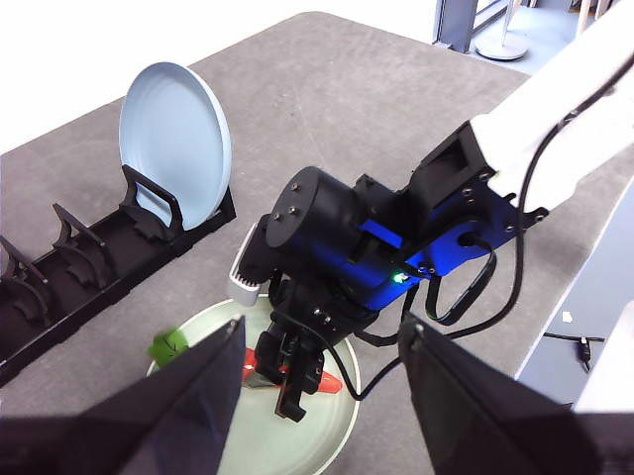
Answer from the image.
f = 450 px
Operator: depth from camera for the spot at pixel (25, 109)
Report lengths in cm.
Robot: 73.1
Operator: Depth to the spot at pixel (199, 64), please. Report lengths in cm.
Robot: 90.4
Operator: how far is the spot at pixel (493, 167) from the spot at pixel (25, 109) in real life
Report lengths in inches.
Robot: 30.3
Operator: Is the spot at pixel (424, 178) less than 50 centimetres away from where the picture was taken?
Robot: yep
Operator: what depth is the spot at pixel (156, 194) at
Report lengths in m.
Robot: 0.572
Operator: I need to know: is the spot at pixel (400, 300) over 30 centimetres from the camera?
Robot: yep
